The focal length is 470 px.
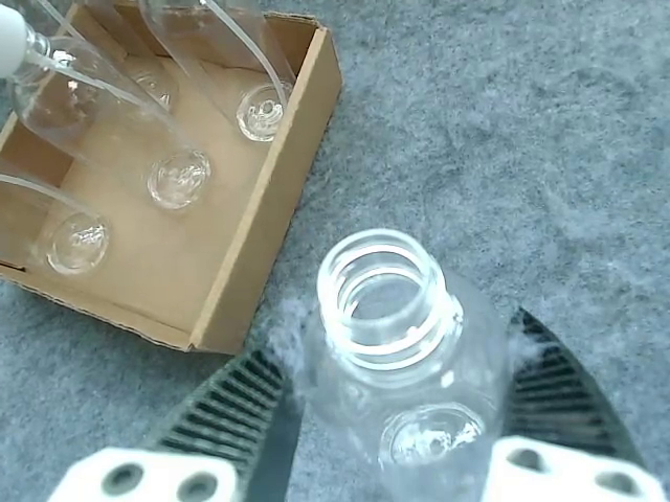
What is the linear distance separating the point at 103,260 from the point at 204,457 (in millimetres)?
201

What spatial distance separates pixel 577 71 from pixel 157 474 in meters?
0.237

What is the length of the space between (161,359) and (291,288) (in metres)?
0.073

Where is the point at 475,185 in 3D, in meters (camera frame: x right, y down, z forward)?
(0.065, -0.030, 0.219)

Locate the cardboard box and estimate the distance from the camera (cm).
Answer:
(277, 200), 21.1 cm

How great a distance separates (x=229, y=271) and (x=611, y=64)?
0.198 meters

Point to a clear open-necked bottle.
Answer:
(382, 303)

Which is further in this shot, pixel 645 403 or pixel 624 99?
pixel 624 99

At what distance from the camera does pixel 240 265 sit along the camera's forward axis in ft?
0.637

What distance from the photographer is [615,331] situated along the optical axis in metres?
0.188

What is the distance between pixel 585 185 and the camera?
207 millimetres

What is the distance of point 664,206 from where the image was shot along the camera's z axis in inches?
7.77

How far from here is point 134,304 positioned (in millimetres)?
240

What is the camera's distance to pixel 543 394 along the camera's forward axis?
0.310 feet

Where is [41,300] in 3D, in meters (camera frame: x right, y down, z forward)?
(-0.160, 0.028, 0.259)

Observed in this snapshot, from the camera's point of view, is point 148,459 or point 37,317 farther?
point 37,317

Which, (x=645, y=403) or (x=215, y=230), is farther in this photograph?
(x=215, y=230)

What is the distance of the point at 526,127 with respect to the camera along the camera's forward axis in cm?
22.1

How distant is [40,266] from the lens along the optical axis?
0.853 feet
